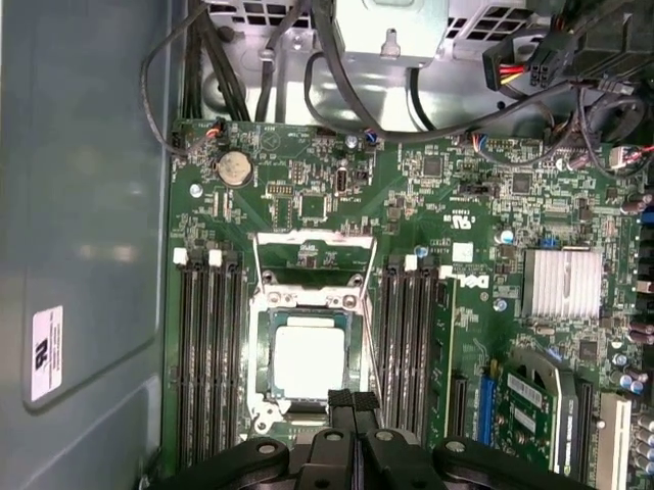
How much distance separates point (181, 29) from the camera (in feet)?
0.742

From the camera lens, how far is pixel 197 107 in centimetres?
26.1

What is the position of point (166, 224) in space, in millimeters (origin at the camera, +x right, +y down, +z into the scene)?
(-99, -16, 248)

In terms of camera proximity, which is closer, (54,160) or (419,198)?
(54,160)

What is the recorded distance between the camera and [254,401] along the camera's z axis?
253 mm

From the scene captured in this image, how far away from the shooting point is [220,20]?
250mm

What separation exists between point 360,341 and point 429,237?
0.260ft

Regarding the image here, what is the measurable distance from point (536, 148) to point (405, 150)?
85mm

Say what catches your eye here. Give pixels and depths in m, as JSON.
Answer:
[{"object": "cpu cover", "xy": [312, 238], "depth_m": 0.253}]

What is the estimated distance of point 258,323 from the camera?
0.252 metres

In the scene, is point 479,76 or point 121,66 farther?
point 479,76

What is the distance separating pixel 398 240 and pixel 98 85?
17.7 centimetres

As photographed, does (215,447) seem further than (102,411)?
Yes

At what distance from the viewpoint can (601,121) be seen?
0.258 metres

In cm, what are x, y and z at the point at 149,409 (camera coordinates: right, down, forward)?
(-10.9, 9.8, 24.6)

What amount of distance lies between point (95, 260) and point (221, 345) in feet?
0.341

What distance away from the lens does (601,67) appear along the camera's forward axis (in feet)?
0.652

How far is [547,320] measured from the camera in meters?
0.260
